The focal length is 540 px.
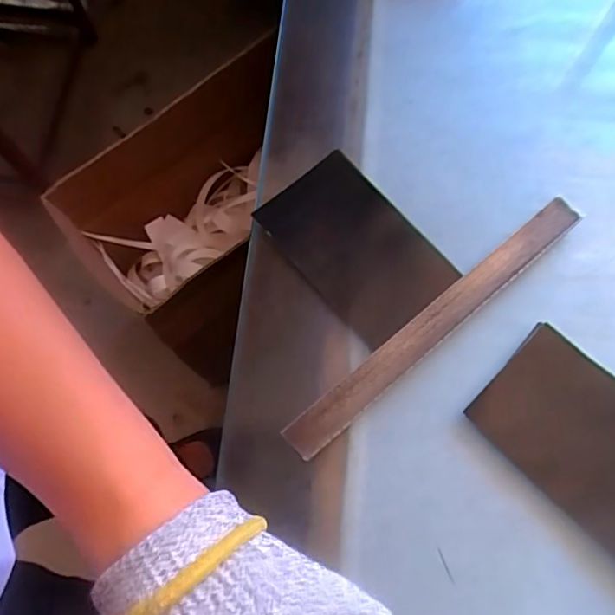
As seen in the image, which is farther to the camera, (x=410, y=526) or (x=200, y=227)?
(x=200, y=227)

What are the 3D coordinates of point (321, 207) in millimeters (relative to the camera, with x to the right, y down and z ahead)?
(12, -86, 466)

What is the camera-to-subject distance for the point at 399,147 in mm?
500

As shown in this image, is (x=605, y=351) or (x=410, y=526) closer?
(x=410, y=526)

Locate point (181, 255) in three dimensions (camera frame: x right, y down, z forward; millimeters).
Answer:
(-239, -99, 1028)

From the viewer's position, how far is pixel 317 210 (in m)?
0.46

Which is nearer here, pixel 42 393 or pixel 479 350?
pixel 42 393

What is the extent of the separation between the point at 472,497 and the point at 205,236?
799mm

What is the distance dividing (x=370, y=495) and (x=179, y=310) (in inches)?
20.03

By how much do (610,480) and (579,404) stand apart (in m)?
0.06

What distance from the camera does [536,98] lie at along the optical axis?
52.6cm

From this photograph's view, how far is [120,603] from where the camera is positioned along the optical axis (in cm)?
16.6

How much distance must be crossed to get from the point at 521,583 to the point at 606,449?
0.379 ft

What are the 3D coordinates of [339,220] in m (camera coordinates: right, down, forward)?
(0.028, -0.075, 0.465)

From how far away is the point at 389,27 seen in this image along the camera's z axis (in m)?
0.56

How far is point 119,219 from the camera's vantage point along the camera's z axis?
1.02m

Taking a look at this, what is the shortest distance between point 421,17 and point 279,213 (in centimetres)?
29.5

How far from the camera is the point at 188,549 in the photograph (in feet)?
0.56

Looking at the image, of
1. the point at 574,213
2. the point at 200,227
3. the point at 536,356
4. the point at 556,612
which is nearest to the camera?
the point at 556,612

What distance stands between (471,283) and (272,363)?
0.17 metres

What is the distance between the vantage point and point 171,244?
1.03 metres

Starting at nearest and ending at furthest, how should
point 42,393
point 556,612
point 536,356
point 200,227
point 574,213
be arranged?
point 42,393 < point 556,612 < point 536,356 < point 574,213 < point 200,227

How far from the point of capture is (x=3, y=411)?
0.20m
